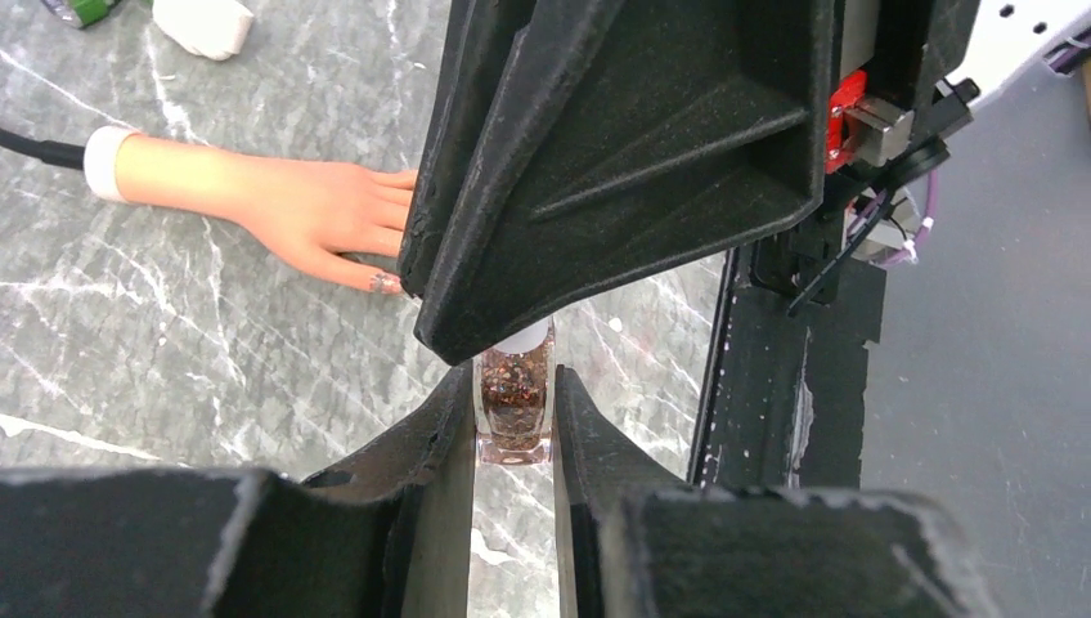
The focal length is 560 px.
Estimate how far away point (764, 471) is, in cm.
38.9
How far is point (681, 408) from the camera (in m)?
0.398
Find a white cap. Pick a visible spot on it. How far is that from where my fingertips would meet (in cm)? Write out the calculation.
Where the fingertips would meet: pixel (521, 378), depth ≈ 14.9 cm
White cap: pixel (198, 31), depth ≈ 39.8 cm
Forward = object depth − fingertip depth = 39.8 − 14.9 = 24.9 cm
Right of the fingertips ≈ -24.4 cm
Down from the fingertips ≈ -22.1 cm
Total distance = √(forward² + right² + down²) = √(24.9² + (-24.4)² + (-22.1)²) = 41.3 cm
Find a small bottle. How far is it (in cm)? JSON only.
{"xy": [512, 366], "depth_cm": 12.9}
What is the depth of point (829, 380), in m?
0.416
